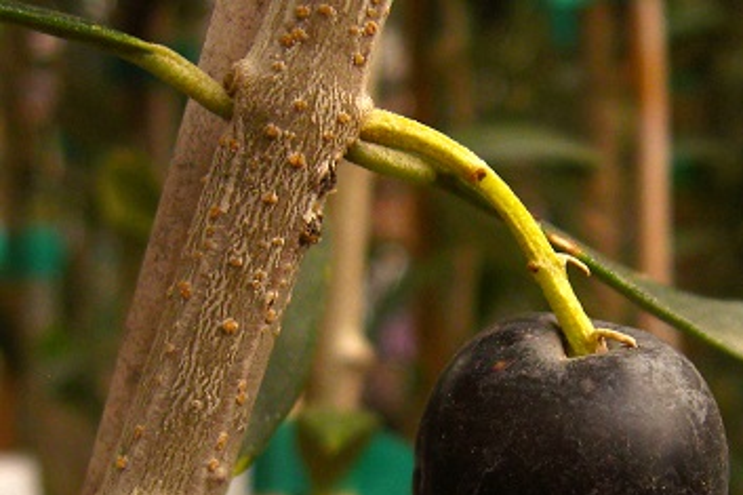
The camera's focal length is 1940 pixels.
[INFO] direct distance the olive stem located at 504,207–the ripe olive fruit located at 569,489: 1.8 cm
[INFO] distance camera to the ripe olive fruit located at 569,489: 11.9 cm
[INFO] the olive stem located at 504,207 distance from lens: 11.9 cm
